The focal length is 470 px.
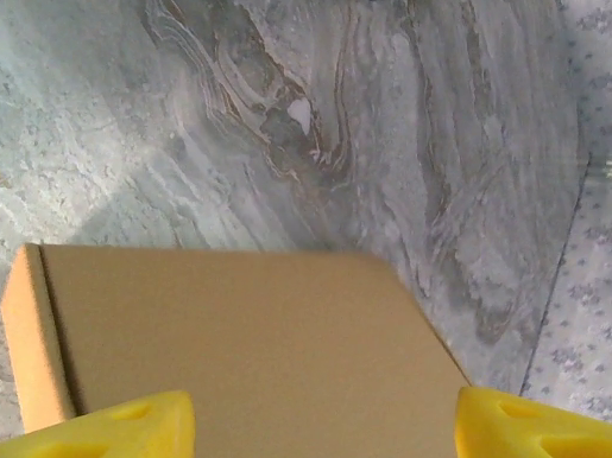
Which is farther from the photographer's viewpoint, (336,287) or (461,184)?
(461,184)

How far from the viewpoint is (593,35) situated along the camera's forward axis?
2.095 feet

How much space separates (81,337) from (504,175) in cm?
49.3

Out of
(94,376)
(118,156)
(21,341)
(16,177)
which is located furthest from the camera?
(118,156)

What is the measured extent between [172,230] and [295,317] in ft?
0.242

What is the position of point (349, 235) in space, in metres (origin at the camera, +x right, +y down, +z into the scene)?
(0.032, 0.005, 0.333)

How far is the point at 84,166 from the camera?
198 mm

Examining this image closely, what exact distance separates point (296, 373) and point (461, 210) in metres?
0.321

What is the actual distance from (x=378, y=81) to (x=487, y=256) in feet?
0.900

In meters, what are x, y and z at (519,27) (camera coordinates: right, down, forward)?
(0.236, -0.222, 0.511)

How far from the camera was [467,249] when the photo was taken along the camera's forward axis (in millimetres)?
477

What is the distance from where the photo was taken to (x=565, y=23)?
0.624m

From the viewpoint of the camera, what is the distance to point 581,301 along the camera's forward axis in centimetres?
76.7

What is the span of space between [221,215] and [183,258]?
1.85 inches

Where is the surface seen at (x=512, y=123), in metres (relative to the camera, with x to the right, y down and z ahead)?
(0.235, -0.120, 0.526)

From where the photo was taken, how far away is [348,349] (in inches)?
8.89

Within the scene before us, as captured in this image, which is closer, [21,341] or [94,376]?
[94,376]

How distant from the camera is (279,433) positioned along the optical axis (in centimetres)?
15.9

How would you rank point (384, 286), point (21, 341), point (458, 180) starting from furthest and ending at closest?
point (458, 180) > point (384, 286) > point (21, 341)

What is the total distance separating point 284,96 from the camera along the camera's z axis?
0.899ft

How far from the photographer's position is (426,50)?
14.90 inches

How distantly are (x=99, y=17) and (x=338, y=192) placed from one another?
6.89 inches

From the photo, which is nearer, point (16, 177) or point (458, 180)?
point (16, 177)
